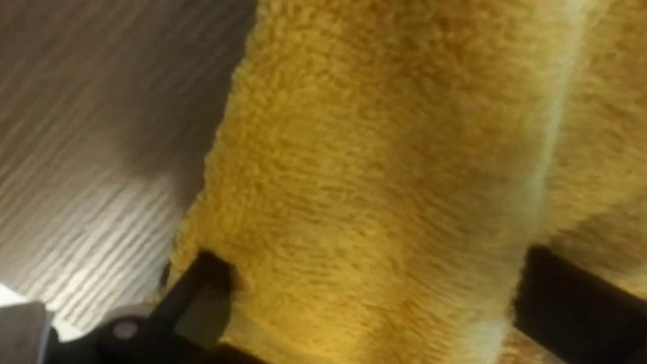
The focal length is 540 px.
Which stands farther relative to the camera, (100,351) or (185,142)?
(185,142)

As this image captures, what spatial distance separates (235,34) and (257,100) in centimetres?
1.5

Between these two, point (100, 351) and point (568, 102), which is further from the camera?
point (568, 102)

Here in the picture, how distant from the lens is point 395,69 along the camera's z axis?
0.117 m

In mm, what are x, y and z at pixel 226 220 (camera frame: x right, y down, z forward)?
(-24, 9, 132)

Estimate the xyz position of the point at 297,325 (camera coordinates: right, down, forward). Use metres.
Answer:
(-0.007, 0.037, 0.140)

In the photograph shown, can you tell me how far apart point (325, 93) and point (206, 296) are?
5.3 cm

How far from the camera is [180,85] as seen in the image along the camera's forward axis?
0.413 feet

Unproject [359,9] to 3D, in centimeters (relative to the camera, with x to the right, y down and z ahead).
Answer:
(0.7, -3.5, 11.2)

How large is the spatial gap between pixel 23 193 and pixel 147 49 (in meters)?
0.054

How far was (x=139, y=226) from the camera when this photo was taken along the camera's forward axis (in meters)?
0.144

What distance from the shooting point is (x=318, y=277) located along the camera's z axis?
0.134 m

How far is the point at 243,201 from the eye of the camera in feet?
0.425

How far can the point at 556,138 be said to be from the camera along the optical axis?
0.129m

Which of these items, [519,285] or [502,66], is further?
[519,285]

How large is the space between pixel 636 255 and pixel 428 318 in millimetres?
50

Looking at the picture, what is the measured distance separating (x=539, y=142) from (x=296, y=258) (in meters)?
0.061

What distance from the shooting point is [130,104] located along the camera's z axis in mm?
127

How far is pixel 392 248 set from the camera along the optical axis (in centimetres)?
13.2

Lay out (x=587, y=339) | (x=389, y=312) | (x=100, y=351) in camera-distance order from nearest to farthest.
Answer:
(x=100, y=351)
(x=587, y=339)
(x=389, y=312)

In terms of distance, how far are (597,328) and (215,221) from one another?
8.7 centimetres

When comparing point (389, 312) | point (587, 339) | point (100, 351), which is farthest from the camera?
point (389, 312)

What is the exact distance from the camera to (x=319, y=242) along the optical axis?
0.131 metres
